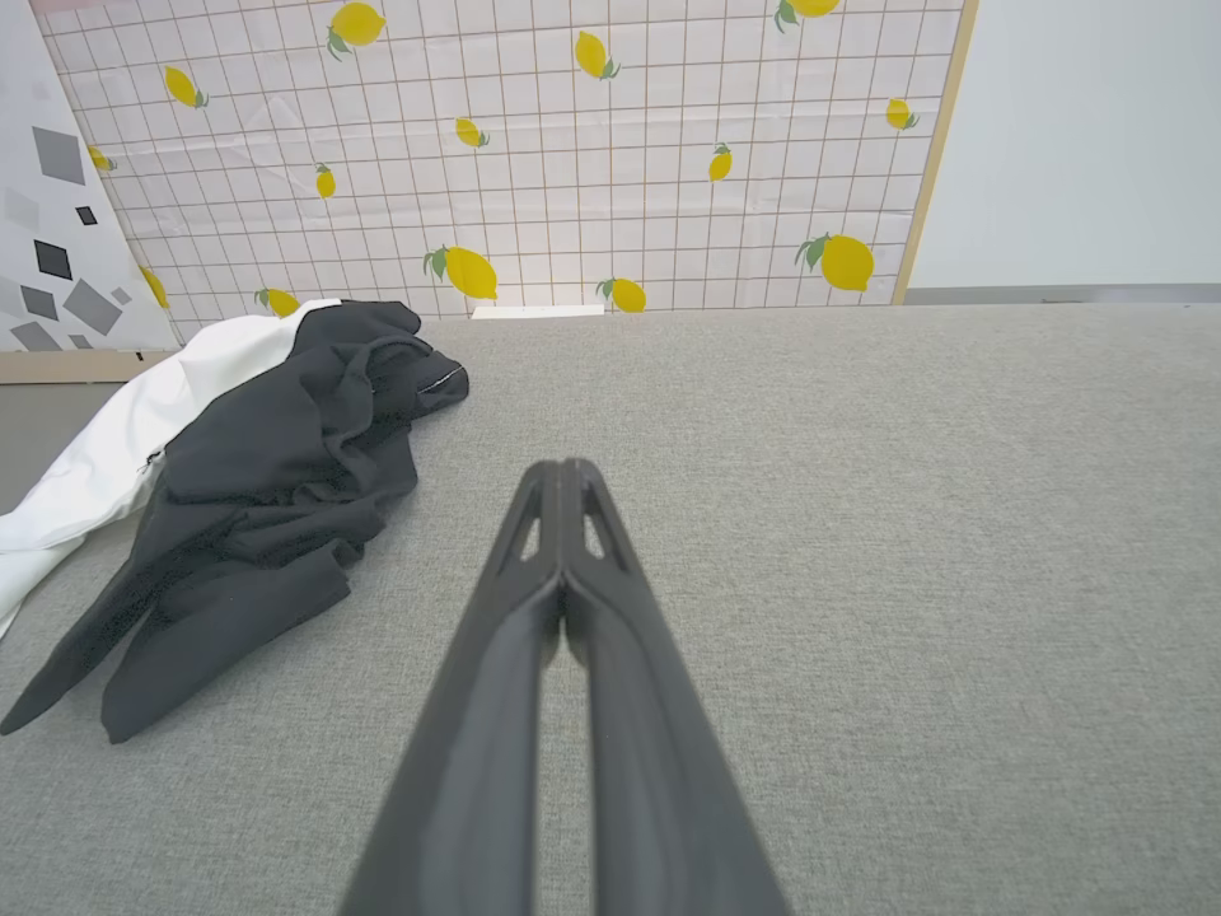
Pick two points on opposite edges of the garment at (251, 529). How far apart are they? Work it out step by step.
Actual size: about 24.5 cm
Edges: (119, 742), (392, 303)
Apparent size = sqrt((392 - 119)^2 + (742 - 303)^2) = 517 px
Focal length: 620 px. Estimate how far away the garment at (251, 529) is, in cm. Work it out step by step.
Depth = focal length * actual size / apparent size = 620 * 24.5 / 517 = 29.4 cm
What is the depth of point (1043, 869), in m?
0.18
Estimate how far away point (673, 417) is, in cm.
36.0
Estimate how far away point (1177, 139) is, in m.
0.94
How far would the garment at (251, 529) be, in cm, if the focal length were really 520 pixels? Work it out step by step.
Depth = focal length * actual size / apparent size = 520 * 24.5 / 517 = 24.6 cm
